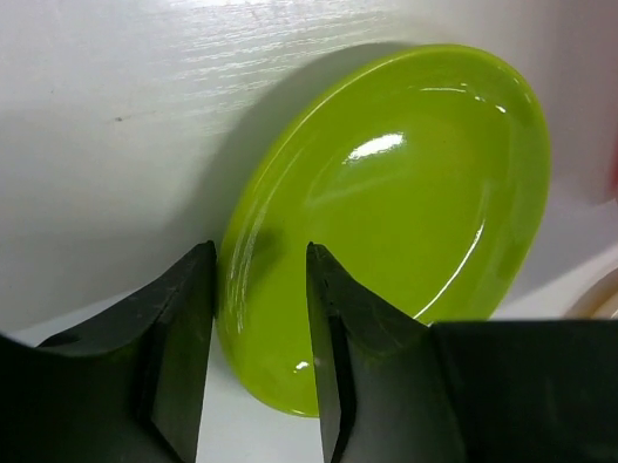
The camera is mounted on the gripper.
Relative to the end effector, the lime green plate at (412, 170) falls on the right.
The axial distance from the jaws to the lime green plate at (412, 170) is 0.034m.
